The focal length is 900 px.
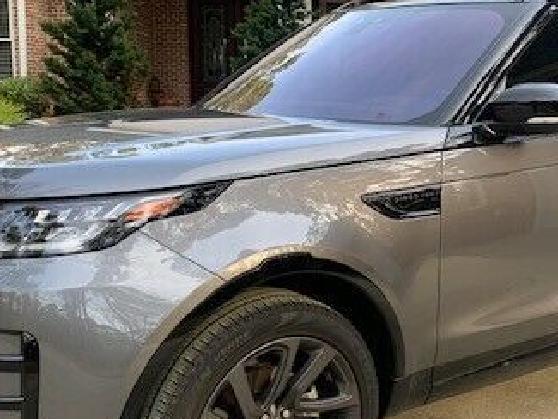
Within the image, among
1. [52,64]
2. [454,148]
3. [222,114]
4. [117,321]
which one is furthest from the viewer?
[52,64]

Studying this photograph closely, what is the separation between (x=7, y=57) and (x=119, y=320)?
1601 cm

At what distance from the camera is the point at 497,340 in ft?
10.4

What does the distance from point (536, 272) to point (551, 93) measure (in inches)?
25.8

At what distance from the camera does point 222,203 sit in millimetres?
2551

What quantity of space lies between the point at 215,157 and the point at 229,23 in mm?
17504

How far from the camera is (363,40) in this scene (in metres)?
3.77

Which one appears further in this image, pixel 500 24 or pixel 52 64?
pixel 52 64

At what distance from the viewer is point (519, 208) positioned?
313 centimetres

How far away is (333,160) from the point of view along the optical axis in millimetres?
2787

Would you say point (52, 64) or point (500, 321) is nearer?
point (500, 321)

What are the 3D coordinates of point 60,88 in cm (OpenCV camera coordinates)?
(-346, -193, 1483)

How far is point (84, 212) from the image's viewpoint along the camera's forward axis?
243 cm

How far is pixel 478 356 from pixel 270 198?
1052 mm

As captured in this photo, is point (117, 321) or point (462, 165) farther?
point (462, 165)

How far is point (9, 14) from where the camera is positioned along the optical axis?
17134 millimetres

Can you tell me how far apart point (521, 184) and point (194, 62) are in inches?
674

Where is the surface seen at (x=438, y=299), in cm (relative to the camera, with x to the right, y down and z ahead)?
(53, 30, 295)

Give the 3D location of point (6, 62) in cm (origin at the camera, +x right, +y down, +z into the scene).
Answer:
(-508, -274, 1747)

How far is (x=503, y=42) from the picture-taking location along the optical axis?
3.28m

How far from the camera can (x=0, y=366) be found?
7.79 ft

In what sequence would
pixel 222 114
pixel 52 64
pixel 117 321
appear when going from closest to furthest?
pixel 117 321
pixel 222 114
pixel 52 64

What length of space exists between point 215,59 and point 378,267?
1748 centimetres
